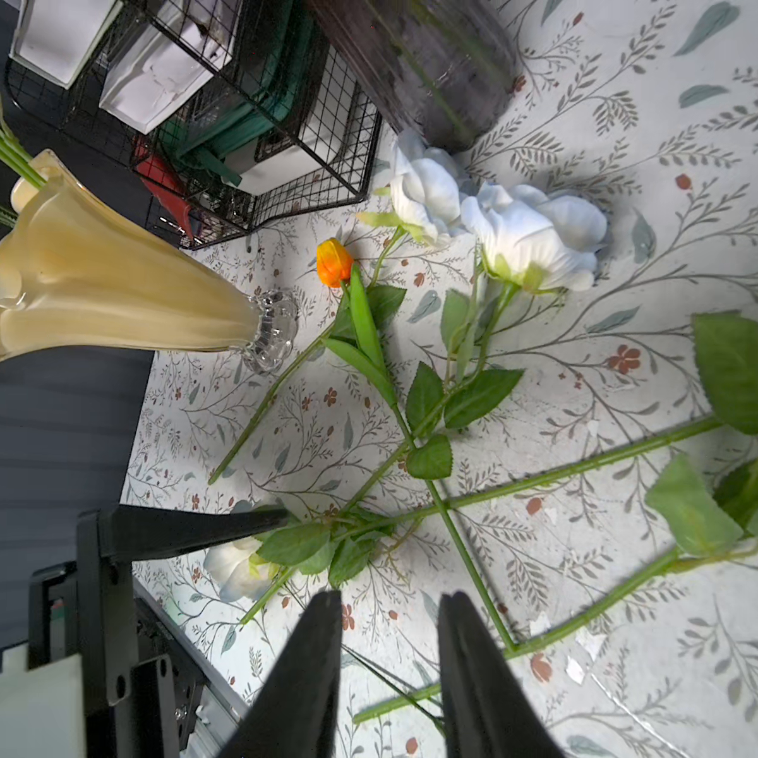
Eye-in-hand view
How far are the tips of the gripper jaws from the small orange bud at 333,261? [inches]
12.7 inches
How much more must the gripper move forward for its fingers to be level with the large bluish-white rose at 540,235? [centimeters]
17.3 centimeters
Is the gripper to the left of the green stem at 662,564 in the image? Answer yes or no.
yes
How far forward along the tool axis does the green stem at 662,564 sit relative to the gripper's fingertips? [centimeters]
8.0 centimeters
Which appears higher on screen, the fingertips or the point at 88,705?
the fingertips
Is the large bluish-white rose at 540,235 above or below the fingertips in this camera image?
above
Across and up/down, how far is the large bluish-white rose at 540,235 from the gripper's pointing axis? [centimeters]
right by 7.7 centimeters, up by 4.7 centimeters
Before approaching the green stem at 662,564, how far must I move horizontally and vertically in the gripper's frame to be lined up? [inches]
right by 5.0 inches, down by 3.1 inches
